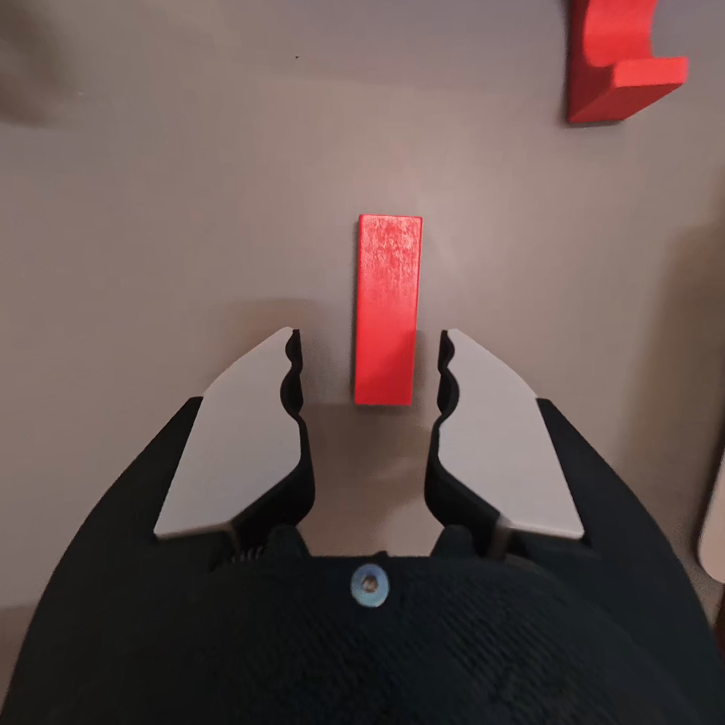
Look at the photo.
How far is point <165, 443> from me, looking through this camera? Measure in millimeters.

79 mm

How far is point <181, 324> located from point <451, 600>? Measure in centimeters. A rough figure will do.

17 cm

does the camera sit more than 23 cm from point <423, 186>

no

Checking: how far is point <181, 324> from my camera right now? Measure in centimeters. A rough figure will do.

17 cm

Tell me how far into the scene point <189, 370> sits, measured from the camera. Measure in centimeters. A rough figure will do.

18 cm

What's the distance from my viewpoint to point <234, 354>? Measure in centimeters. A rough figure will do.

18 cm

